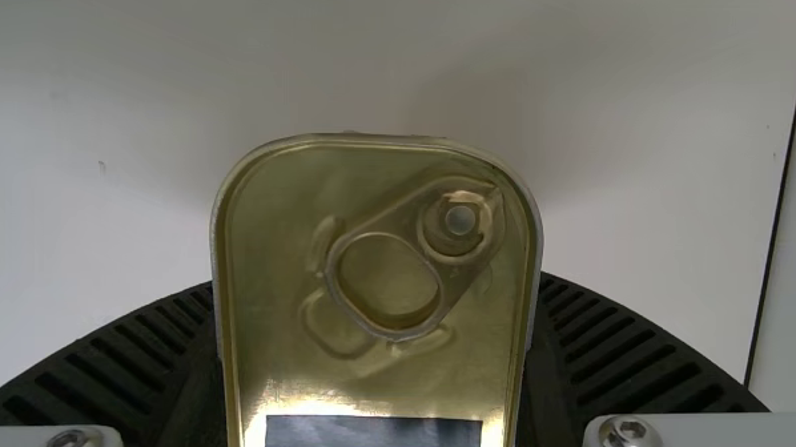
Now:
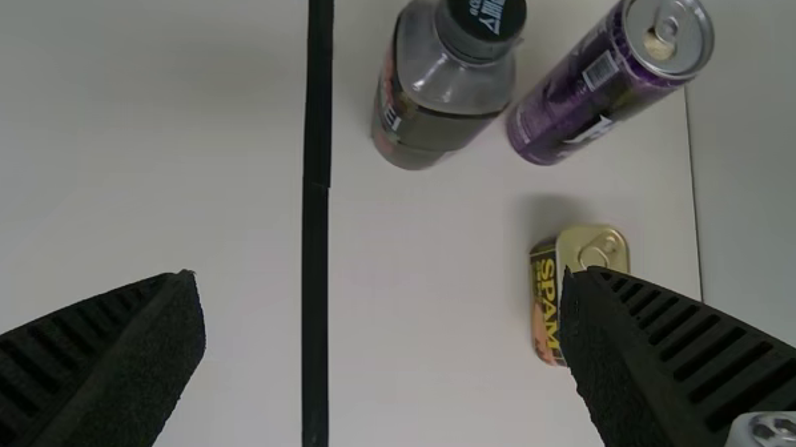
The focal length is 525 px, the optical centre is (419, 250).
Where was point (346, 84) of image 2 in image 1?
out of view
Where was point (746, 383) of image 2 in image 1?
on the gripper
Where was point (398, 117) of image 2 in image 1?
out of view
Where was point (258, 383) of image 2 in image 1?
out of view
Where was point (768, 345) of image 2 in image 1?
on the gripper
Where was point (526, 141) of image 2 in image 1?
out of view
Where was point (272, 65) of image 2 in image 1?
out of view
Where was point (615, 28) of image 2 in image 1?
out of view
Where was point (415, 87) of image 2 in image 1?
out of view
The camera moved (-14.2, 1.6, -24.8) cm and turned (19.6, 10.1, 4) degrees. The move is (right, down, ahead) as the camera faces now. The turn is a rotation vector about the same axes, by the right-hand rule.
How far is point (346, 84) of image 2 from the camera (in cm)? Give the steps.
In image 1: out of view, so can't triangulate
Estimated depth ~ 39.1 cm
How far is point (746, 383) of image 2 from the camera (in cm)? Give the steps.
In image 1: it moves with the camera, so can't triangulate
Estimated depth ~ 7.4 cm
